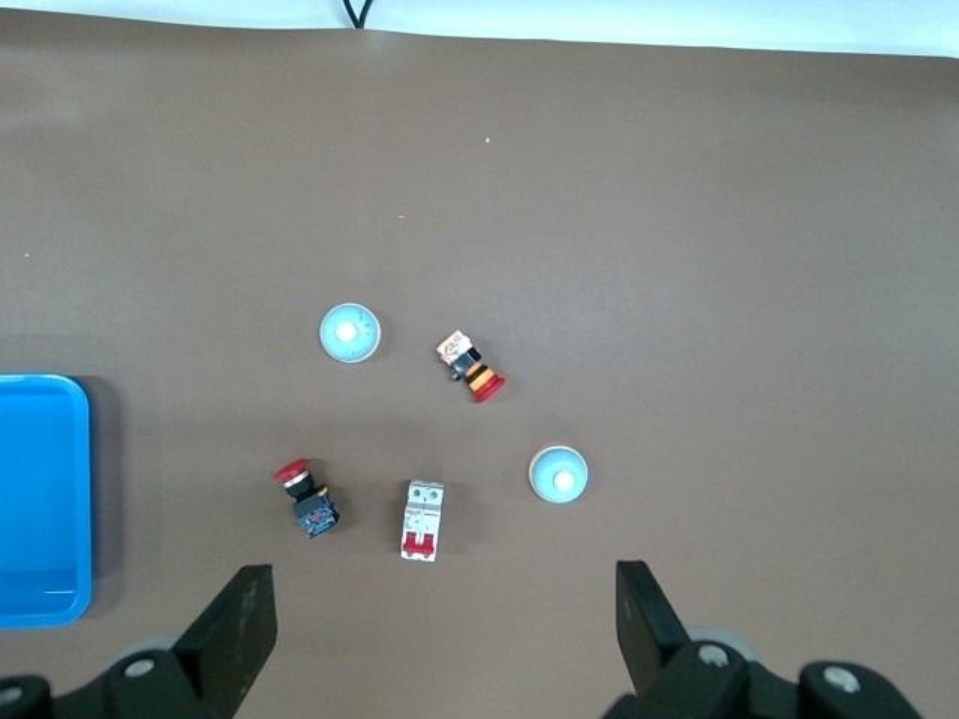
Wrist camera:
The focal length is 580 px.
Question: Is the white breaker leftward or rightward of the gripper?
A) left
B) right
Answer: A

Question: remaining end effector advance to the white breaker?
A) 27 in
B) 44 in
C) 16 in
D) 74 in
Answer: C

